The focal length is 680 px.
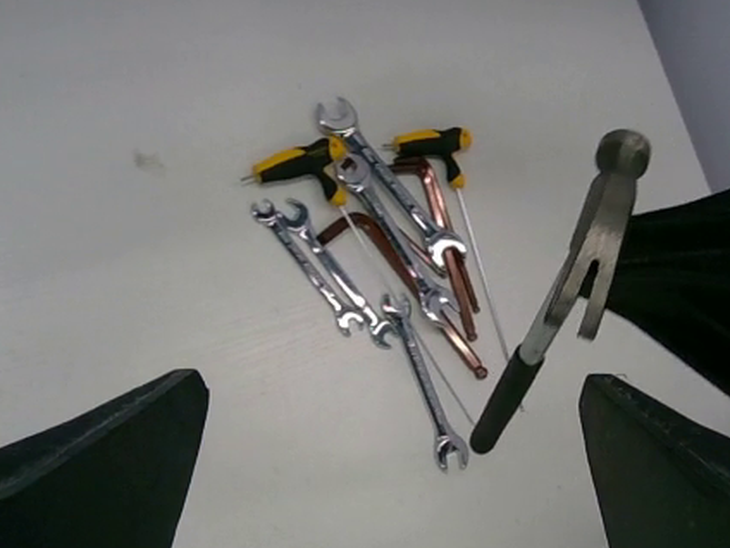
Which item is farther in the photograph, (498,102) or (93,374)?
(498,102)

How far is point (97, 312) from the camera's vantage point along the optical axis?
1.433 feet

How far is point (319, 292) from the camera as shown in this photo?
50.9 centimetres

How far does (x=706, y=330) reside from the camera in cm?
22.4

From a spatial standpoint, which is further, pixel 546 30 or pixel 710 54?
pixel 710 54

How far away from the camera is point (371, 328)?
0.519 meters

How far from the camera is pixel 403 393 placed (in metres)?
0.518

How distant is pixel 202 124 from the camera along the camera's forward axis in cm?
50.2

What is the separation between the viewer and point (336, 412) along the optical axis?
0.490 m

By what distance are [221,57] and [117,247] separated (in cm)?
16.9

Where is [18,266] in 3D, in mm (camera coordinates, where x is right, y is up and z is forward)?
(-210, 4, 424)

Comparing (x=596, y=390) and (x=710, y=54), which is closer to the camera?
(x=596, y=390)

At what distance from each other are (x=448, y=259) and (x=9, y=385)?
328 mm

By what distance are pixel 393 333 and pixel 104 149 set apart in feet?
0.795

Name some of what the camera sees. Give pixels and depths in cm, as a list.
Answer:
- hammer (558, 304): 21.1 cm

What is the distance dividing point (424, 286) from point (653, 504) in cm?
44.1

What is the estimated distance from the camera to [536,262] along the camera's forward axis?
0.612 metres

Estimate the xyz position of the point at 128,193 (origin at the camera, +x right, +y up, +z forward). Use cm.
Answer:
(-15.7, 5.3, 46.5)
